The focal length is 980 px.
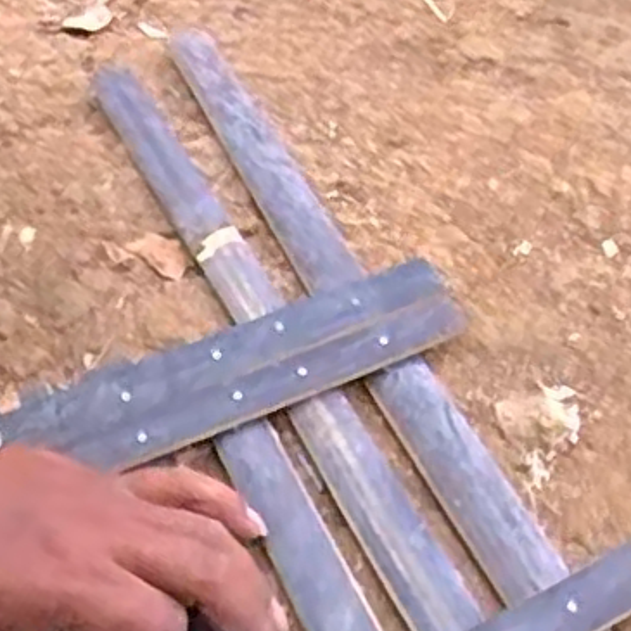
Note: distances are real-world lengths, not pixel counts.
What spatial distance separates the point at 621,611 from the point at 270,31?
1.524 ft

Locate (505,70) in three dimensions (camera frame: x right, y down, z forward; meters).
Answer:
(0.132, -0.170, 0.662)

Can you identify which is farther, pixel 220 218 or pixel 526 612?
pixel 220 218

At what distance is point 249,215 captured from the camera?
0.570m

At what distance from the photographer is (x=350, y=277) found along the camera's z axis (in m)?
0.518

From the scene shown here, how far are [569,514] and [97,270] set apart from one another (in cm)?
27.9

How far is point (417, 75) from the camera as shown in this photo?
66.6cm

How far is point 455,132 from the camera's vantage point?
24.46 inches

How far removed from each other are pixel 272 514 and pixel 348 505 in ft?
0.111

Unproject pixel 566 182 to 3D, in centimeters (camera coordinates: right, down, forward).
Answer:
(15.3, -8.1, 58.5)

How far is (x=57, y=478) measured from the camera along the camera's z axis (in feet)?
1.327

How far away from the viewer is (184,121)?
0.627 meters

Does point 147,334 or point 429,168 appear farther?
point 429,168

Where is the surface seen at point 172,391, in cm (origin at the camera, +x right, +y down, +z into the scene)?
(-6.7, 3.5, 47.3)

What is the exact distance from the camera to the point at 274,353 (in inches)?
19.01

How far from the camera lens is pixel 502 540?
43.0 centimetres

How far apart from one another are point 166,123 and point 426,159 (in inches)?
6.48

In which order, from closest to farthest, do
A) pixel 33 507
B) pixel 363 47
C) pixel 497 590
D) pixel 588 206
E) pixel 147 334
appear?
pixel 33 507, pixel 497 590, pixel 147 334, pixel 588 206, pixel 363 47

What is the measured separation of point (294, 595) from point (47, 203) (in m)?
0.285

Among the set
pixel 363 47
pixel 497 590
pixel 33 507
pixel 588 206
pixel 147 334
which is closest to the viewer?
pixel 33 507

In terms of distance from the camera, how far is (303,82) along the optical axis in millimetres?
649

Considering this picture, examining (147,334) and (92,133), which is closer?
(147,334)

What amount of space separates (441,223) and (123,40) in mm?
285
